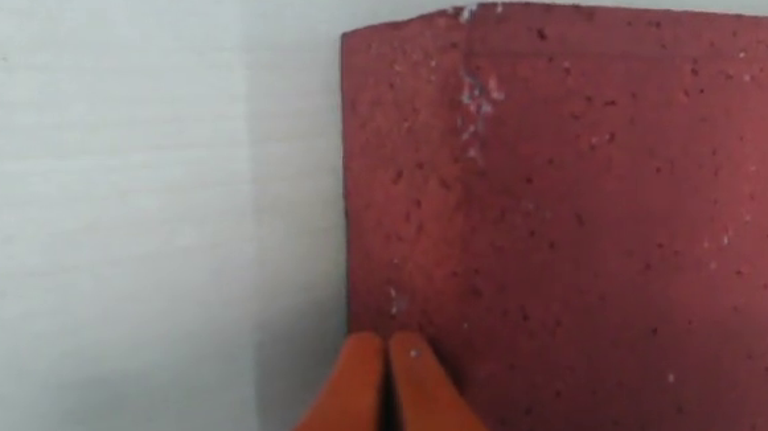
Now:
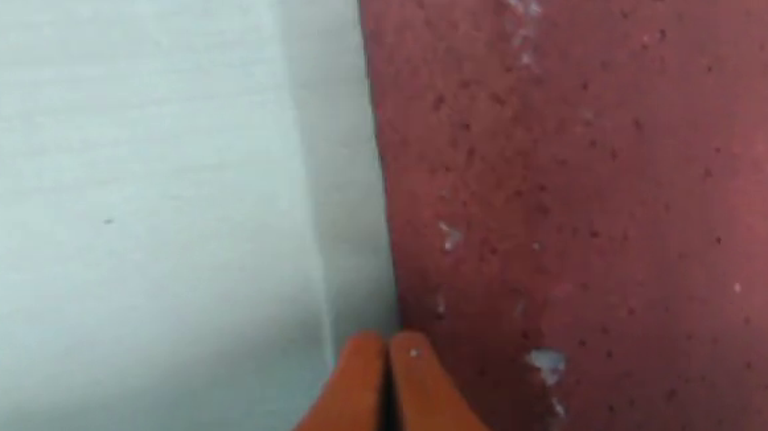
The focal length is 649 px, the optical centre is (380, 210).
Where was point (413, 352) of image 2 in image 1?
on the gripper
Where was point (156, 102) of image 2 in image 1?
hidden
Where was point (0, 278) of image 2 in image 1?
hidden
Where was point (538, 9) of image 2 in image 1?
moved
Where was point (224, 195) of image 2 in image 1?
hidden
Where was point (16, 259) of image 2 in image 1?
hidden
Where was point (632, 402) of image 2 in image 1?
out of view
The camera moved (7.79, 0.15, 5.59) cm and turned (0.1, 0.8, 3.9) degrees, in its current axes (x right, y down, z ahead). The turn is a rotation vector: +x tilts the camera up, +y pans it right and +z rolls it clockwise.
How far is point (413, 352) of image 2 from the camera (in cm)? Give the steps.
In image 1: it moves with the camera, so can't triangulate
Depth ≈ 10.5 cm
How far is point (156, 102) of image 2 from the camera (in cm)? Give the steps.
In image 1: hidden, so can't triangulate
Depth ≈ 11.9 cm
